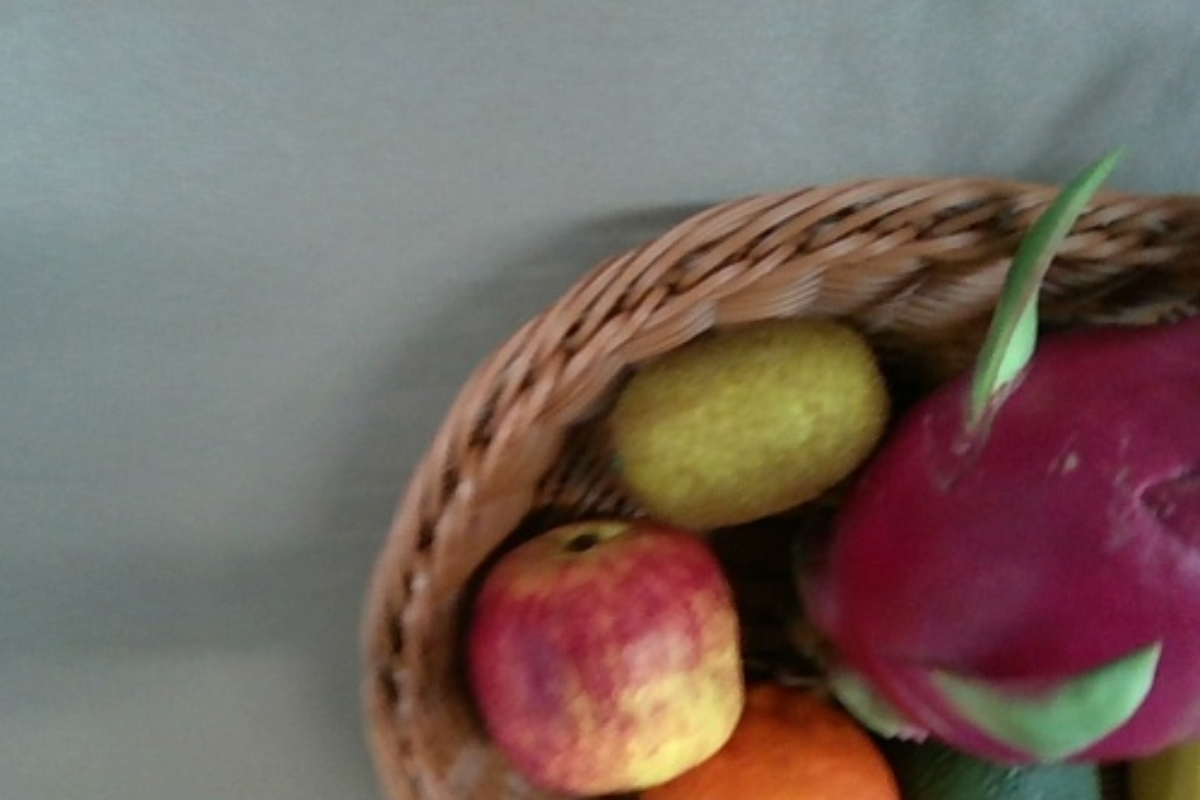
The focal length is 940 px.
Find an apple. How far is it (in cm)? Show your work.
Location: (603, 627)
Edges: (468, 670), (739, 643)
Size in the image = √((739 − 468)² + (670 − 643)²) = 272 px
Physical size ≈ 6.8 cm
Distance = focal length × physical size ÷ size in the image = 940 × 6.8 ÷ 272 = 23.5 cm
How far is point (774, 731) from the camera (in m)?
0.26
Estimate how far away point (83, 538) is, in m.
0.29
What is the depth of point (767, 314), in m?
0.22
